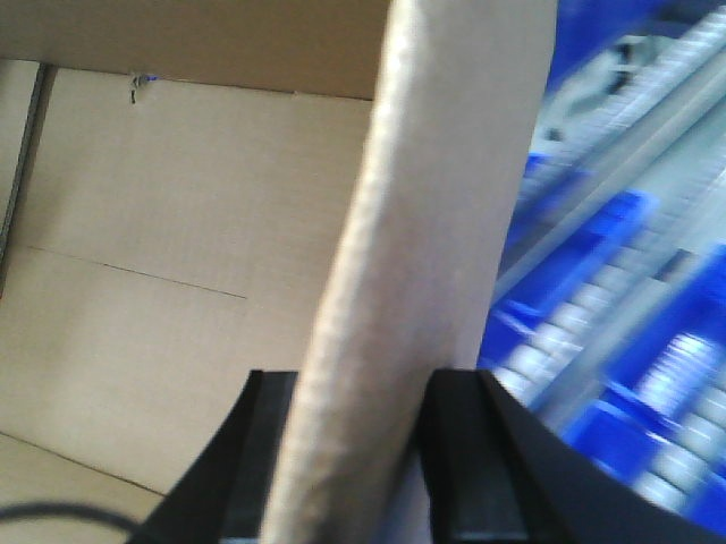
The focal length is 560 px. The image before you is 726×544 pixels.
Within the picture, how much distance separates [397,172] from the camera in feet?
0.250

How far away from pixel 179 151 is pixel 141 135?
0.035 m

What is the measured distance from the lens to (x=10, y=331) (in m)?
0.405

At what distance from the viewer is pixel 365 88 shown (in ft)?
1.067

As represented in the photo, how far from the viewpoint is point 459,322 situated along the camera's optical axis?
0.137m

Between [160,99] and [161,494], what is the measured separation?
0.264 m

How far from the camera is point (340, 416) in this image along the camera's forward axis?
0.072 metres

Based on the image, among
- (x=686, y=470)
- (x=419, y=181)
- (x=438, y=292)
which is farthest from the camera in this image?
(x=686, y=470)

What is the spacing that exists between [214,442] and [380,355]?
0.110 feet

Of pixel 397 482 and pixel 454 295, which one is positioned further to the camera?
pixel 454 295

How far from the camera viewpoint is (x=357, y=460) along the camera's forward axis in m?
0.076

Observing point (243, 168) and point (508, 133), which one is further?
point (243, 168)

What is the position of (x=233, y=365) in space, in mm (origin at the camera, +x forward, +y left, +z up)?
(350, 79, -72)

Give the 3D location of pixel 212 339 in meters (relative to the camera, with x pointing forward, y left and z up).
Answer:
(0.358, 0.094, -0.056)

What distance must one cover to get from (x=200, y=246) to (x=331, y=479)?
12.52 inches

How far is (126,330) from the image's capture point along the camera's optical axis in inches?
14.86

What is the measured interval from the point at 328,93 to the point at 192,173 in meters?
0.112

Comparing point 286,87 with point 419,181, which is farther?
point 286,87

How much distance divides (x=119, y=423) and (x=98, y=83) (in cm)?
24.1

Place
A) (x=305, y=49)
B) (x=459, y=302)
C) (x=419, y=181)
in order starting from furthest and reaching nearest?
(x=305, y=49) → (x=459, y=302) → (x=419, y=181)

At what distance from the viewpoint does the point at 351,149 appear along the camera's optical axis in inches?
13.57

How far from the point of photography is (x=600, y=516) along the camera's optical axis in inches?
2.58

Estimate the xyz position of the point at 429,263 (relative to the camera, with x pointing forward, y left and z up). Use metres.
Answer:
(0.091, -0.012, -0.002)
